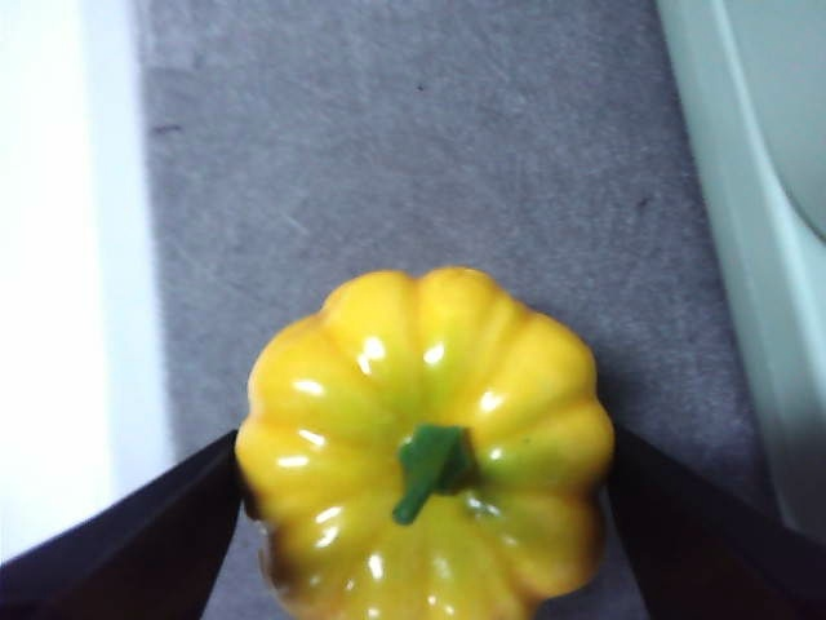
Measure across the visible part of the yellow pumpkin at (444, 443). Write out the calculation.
Real span: about 6.6 cm
Opposite edges: (238, 443), (611, 443)
Span in the image = 611 - 238 = 373 px
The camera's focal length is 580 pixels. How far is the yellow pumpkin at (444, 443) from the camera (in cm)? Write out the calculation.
Distance from the camera = focal length * real span / span in the image = 580 * 6.6 / 373 = 10.3 cm
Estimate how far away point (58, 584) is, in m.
0.070
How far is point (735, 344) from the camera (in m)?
0.156
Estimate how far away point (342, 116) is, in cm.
17.5
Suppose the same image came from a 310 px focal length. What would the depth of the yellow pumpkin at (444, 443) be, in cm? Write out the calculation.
Distance from the camera = focal length * real span / span in the image = 310 * 6.6 / 373 = 5.5 cm
